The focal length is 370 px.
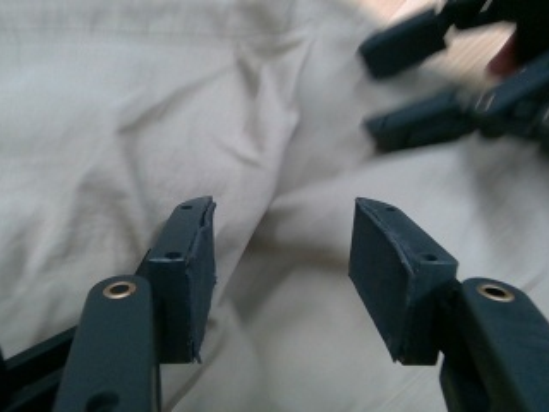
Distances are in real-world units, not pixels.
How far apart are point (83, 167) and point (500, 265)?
0.190 meters

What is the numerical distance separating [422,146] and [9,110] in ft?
0.640

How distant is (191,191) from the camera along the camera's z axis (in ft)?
0.565

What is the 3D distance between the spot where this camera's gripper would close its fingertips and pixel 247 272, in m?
0.054

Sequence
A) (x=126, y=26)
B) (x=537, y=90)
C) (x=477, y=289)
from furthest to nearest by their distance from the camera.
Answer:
(x=126, y=26), (x=537, y=90), (x=477, y=289)

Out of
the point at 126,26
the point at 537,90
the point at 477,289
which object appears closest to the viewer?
the point at 477,289

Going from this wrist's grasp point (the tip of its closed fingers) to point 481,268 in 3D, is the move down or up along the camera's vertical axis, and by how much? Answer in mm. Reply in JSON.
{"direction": "down", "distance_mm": 19}

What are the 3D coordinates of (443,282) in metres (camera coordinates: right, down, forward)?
(0.033, 0.015, 0.075)

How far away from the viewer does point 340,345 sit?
0.140 m

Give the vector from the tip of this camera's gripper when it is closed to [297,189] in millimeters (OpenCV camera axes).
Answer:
(10, -15, 65)

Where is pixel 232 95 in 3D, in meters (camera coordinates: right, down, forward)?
(-0.023, -0.060, 0.199)

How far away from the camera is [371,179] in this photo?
0.600 feet

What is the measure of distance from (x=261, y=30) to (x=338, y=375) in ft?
0.624

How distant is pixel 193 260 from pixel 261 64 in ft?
0.537

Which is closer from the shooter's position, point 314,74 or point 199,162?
point 199,162

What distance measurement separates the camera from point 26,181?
0.527 feet

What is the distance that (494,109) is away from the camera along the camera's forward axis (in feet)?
0.458

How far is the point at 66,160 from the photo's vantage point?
0.549 ft

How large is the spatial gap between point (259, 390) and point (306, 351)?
24mm

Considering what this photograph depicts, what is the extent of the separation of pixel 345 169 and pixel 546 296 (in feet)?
0.322

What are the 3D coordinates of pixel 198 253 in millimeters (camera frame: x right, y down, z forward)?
(-17, 10, 79)

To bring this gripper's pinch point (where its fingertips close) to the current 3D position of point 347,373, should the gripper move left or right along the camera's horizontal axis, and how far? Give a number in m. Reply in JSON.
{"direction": "right", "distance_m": 0.026}

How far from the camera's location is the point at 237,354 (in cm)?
13.2

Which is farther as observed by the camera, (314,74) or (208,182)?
(314,74)

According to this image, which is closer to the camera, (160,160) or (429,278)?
(429,278)

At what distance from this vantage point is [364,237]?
0.096 meters

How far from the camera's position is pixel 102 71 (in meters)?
0.194
